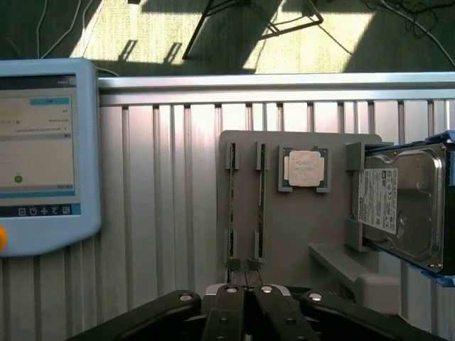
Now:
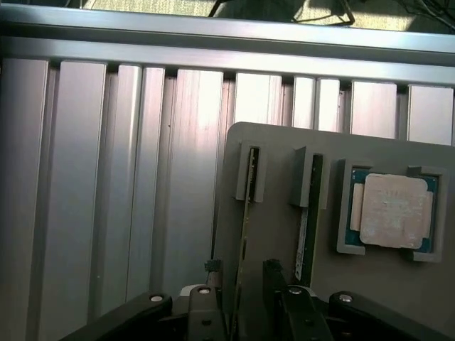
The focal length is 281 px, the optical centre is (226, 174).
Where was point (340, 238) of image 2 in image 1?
[279, 184]
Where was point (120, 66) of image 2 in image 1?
[159, 106]
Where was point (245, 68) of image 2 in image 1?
[226, 101]
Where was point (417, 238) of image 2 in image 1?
[317, 180]
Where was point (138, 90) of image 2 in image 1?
[171, 118]
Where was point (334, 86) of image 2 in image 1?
[273, 106]
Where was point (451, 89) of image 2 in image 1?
[336, 102]
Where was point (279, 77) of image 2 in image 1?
[244, 104]
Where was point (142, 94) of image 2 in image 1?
[173, 119]
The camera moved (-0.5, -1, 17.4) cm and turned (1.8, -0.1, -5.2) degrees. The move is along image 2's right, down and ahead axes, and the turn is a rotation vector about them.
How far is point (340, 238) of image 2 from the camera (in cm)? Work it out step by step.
Match in image 1: (279, 184)
Lens distortion: small
With the camera's turn undone = (279, 184) rotated by (-1.8, 0.1, 5.2) degrees = (278, 198)
Parallax in x = 278 - 340 = -62 px
Pixels from centre = 278 - 226 = 52 px
Depth = (focal length * move right - pixels from centre * move ahead) / parallax = (281 * (-0.5) - 52 * 17.4) / (-62) = (-140.5 - 904.8) / (-62) = -1045.3 / (-62) = 16.9 cm
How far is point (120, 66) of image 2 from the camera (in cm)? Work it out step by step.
Match in image 1: (159, 106)
Lens distortion: small
With the camera's turn undone = (159, 106) rotated by (-1.8, 0.1, 5.2) degrees = (166, 110)
Parallax in x = 166 - 120 = 46 px
Pixels from centre = 166 - 226 = -60 px
Depth = (focal length * move right - pixels from centre * move ahead) / parallax = (281 * (-0.5) - (-60) * 17.4) / 46 = (-140.5 - (-1044)) / 46 = 903.5 / 46 = 19.6 cm
